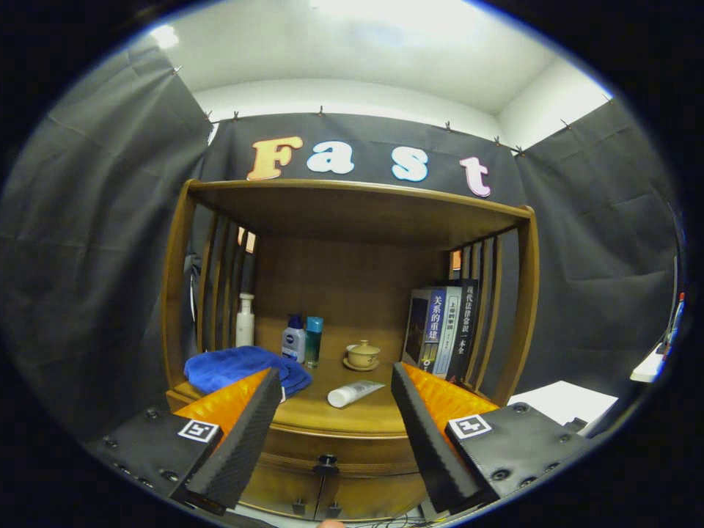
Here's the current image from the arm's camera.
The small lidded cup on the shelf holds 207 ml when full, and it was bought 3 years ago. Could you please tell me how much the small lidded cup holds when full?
The small lidded cup holds 207 ml when full.
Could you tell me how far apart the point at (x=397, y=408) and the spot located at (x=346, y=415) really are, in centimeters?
9.7 centimetres
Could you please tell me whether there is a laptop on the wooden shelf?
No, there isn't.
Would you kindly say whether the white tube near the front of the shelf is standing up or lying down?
The white tube is lying down on its side.
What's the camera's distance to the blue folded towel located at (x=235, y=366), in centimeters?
34.2 centimetres
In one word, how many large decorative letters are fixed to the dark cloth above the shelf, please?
Four
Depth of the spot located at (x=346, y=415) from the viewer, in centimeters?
32.1 centimetres
